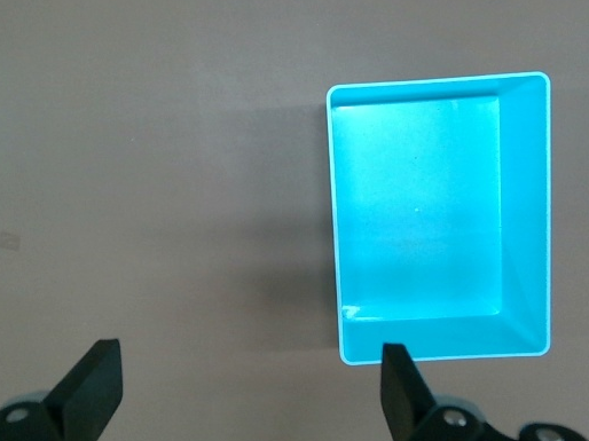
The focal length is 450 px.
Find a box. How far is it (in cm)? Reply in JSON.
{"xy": [528, 213], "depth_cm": 52.5}
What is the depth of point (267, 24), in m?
0.576
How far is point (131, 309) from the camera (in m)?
0.623
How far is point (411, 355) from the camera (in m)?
0.511
